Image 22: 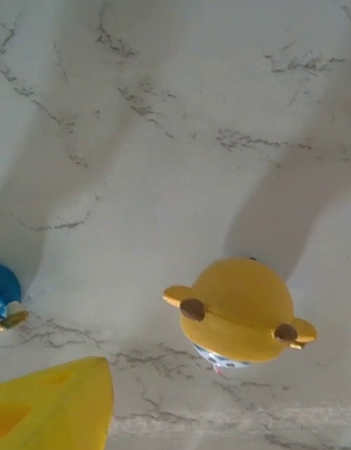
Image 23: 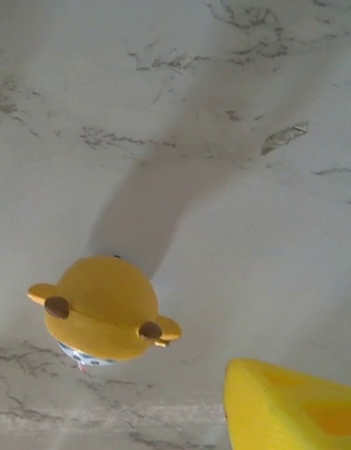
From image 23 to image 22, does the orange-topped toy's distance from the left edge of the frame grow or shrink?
grow
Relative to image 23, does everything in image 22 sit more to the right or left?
right
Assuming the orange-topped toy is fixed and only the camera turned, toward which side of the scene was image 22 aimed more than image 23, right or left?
left
